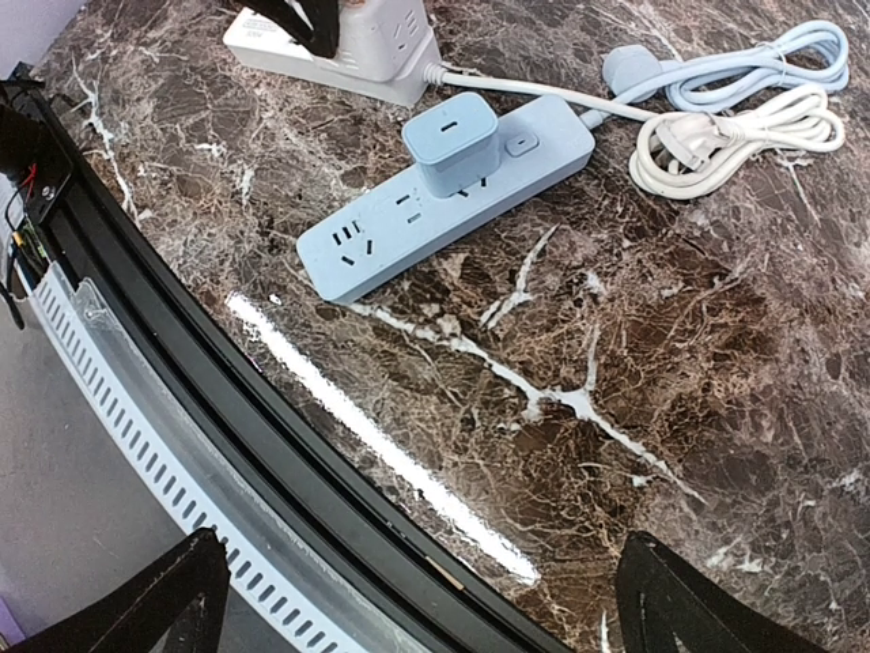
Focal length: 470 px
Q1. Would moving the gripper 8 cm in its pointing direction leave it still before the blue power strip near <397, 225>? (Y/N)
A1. Y

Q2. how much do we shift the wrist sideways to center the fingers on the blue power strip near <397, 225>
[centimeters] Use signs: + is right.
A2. -1.4

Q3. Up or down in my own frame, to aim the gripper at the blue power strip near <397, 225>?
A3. up

